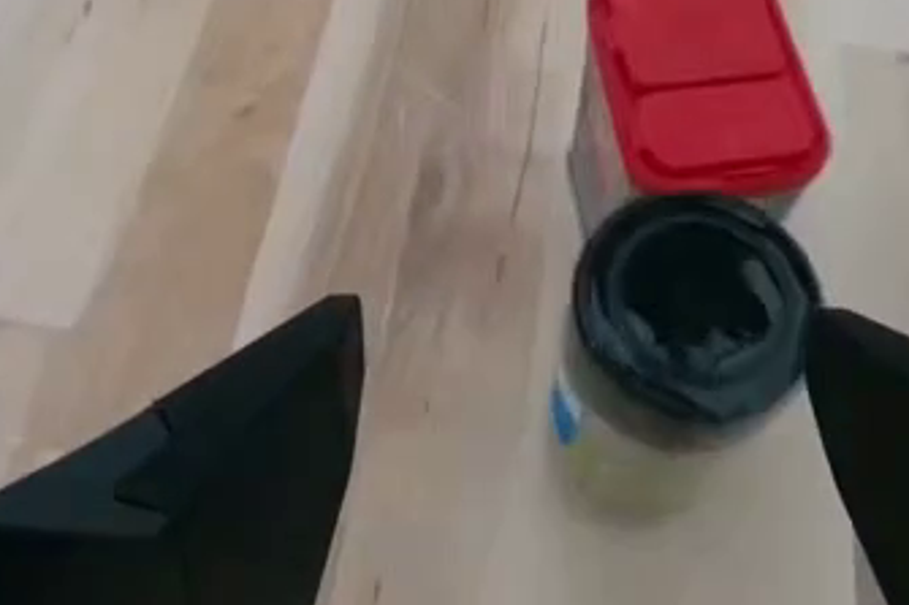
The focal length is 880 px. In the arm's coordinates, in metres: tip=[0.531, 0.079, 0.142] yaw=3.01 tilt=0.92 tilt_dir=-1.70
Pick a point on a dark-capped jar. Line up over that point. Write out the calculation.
Dark-capped jar: at (693, 335)
Where the gripper would land: (553, 552)
Offset right in the picture ≈ 0.020 m
Offset up in the picture ≈ 0.016 m
Picture right, in the arm's axes = (cos(yaw), sin(yaw)) = (cos(3.01), sin(3.01)) = (-0.991, 0.131)
Picture up, in the arm's axes = (-sin(yaw), cos(yaw)) = (-0.131, -0.991)
Move = offset right × picture right + offset up × picture up = 0.020 × (-0.991, 0.131) + 0.016 × (-0.131, -0.991) = (-0.022, -0.013) m
Target = tip + move = (0.531, 0.079) + (-0.022, -0.013) = (0.509, 0.066) m
Length of the move = √((-0.022)² + (-0.013)²) = 0.026 m
Lined up already (within 0.02 m)? 0.026 ≥ 0.02, so no
